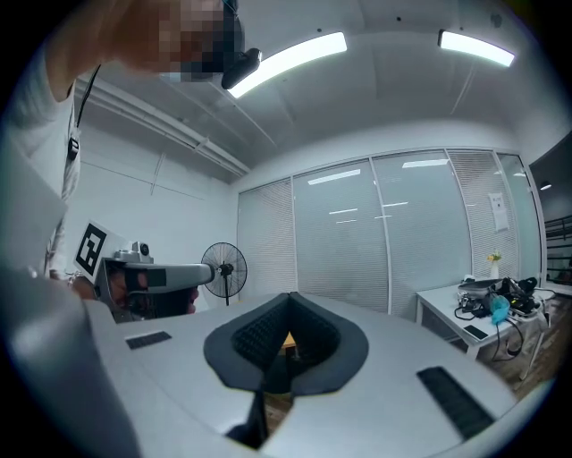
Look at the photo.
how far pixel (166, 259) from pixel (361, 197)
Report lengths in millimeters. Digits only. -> 2509
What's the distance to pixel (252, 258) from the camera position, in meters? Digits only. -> 2.035
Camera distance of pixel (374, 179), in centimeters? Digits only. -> 140.0
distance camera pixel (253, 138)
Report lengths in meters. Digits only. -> 2.409
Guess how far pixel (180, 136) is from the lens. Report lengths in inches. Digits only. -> 49.5
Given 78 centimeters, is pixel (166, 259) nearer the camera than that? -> No
